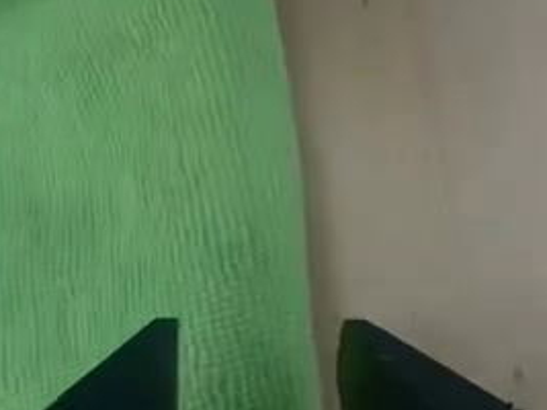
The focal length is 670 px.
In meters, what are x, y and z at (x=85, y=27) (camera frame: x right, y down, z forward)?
(-0.049, -0.045, 0.167)

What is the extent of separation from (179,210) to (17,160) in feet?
0.17

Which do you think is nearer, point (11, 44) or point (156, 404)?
point (156, 404)

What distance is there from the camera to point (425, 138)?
14.9 centimetres

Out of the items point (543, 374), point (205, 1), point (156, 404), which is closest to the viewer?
point (156, 404)

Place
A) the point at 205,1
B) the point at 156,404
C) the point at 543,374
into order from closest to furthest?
the point at 156,404 → the point at 543,374 → the point at 205,1

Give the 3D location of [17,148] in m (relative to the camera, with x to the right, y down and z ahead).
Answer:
(-0.068, -0.015, 0.169)

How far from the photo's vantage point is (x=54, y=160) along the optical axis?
0.540 feet

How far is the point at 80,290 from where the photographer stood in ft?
0.51

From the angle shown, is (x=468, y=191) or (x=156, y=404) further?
(x=468, y=191)

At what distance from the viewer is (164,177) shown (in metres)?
0.15

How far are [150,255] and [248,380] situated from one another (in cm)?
3.6

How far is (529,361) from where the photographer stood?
136 mm

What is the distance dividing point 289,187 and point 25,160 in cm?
7.1

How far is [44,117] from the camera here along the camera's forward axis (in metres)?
0.17

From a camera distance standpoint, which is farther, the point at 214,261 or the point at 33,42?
the point at 33,42

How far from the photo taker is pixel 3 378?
15.6cm

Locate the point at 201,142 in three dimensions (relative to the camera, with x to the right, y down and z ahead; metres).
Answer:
(-0.017, -0.014, 0.150)

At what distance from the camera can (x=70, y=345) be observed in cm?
15.3

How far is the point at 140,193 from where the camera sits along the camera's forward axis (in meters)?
0.15

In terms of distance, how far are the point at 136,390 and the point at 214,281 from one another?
0.07 metres

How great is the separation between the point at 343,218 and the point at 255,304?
2.8 centimetres
